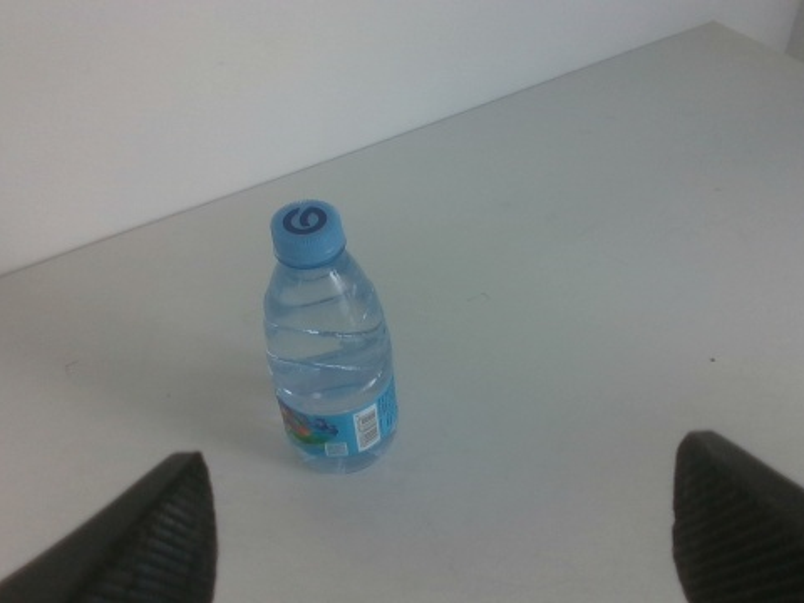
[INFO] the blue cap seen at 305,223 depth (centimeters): 33.2
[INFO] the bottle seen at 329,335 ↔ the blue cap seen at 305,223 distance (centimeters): 5.6
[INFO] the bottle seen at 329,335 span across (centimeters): 5.9
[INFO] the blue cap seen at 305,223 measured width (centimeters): 2.9
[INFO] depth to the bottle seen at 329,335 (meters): 0.356
